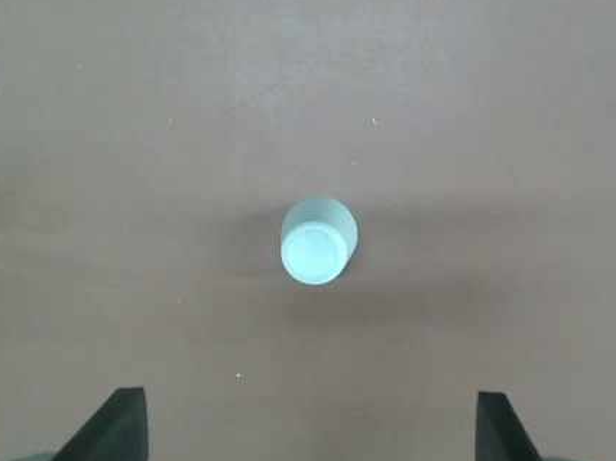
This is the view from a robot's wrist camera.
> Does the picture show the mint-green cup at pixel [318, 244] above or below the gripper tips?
above
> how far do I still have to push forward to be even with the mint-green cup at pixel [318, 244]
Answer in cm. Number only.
31.5
